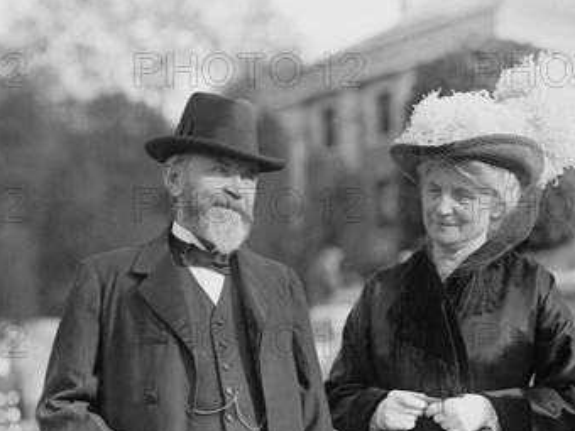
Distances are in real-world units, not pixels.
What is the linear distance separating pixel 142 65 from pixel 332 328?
119 cm

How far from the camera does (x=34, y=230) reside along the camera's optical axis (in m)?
4.11

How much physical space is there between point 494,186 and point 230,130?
788mm

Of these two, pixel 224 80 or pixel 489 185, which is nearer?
pixel 489 185

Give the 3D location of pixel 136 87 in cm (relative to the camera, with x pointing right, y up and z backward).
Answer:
(-55, 47, -417)

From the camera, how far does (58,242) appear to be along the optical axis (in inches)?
162

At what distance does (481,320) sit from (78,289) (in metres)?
1.12

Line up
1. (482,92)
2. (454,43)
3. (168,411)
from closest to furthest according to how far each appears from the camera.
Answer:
(168,411)
(482,92)
(454,43)

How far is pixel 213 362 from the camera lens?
297 cm

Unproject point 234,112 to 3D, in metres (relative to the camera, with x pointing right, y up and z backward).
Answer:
(-0.15, 0.29, -3.21)

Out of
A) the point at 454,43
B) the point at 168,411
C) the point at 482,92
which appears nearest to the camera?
the point at 168,411

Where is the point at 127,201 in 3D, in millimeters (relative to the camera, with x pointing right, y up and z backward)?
(-574, 48, -4107)

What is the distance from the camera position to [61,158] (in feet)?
13.7

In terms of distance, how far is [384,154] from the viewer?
168 inches

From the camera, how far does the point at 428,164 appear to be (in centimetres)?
337

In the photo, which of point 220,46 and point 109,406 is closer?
point 109,406

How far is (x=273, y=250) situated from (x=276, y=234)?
6 cm

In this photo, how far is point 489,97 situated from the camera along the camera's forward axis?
3.50m

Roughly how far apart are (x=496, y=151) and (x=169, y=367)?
1128mm

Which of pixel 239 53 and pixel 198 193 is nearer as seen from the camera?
pixel 198 193

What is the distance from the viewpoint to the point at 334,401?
10.9 feet

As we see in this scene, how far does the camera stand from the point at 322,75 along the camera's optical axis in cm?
432

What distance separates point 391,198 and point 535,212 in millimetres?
958
